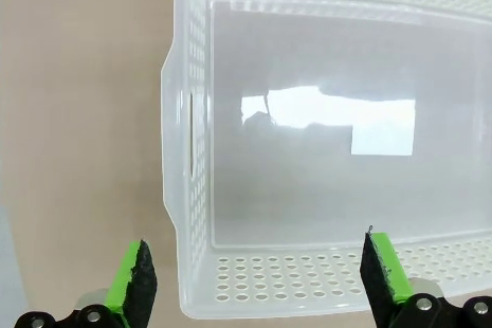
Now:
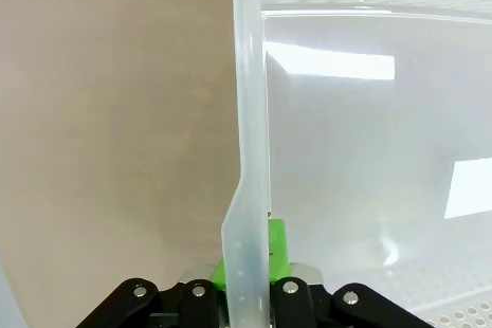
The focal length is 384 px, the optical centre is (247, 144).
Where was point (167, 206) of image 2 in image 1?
[160, 158]
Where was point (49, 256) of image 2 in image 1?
[56, 210]
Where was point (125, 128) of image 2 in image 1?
[132, 93]
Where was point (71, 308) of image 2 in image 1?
[68, 265]
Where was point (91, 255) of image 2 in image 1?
[93, 207]
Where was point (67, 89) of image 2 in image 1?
[91, 63]
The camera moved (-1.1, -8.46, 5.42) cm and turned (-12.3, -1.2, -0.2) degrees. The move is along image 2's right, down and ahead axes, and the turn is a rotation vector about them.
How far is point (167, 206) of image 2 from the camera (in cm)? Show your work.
Same point in image 1: (160, 158)
Lens distortion: small
Without the rotation = (160, 158) rotated by (12.3, 1.2, 0.2) degrees = (167, 75)
Parallax in y = 75 - 206 = -131 px
Pixels from centre = 75 - 144 = -69 px
Depth = (focal length * move down - pixels from centre * move ahead) / parallax = (384 * (-8.46) - (-69) * 5.42) / (-131) = (-3248.64 - (-373.98)) / (-131) = -2874.66 / (-131) = 21.9 cm
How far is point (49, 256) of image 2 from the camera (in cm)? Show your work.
Same point in image 1: (56, 210)
Lens distortion: too large to triangulate
Depth by eye: about 22.9 cm
